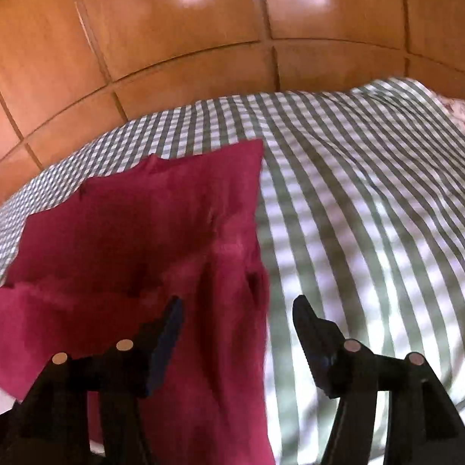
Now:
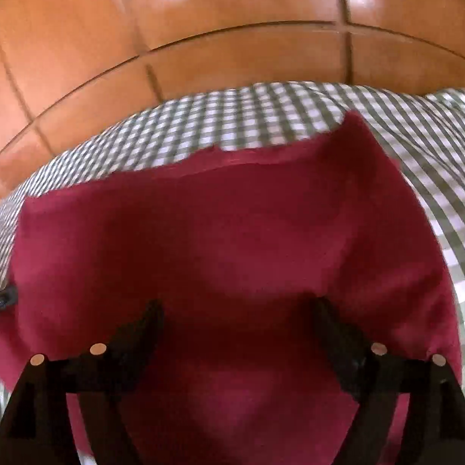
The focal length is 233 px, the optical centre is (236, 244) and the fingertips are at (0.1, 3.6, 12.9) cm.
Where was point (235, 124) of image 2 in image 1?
[174, 137]
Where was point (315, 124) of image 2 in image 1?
[228, 131]
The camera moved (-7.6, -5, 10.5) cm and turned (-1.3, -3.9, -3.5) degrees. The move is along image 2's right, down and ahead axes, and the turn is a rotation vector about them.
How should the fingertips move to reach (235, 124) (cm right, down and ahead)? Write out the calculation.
Same point in image 1: (174, 137)
Lens distortion: too large to triangulate
Estimated depth ≈ 28.5 cm
Right of the camera ≈ -0.1 cm
Down from the camera ≈ -16.1 cm
Offset = (right, down, depth) - fingertips = (-0.1, -16.1, 28.5) - (0.1, 3.6, 12.9) = (-0.2, -19.7, 15.6) cm
Between the fingers? no
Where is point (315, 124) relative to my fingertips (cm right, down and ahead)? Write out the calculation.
Same point in image 1: (228, 131)
Lens distortion: too large to triangulate
Estimated depth ≈ 24.9 cm
Right of the camera ≈ 9.8 cm
Down from the camera ≈ -14.8 cm
Offset = (right, down, depth) - fingertips = (9.8, -14.8, 24.9) - (0.1, 3.6, 12.9) = (9.7, -18.4, 12.0) cm
Between the fingers? no
